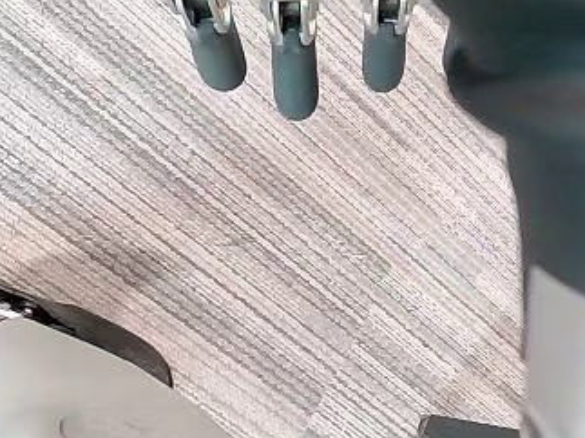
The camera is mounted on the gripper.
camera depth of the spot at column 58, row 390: 15.3 cm.
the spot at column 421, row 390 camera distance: 52.0 cm.
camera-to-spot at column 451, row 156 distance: 58.0 cm.
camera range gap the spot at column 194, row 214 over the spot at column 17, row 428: 33.1 cm.
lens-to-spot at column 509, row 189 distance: 60.7 cm.
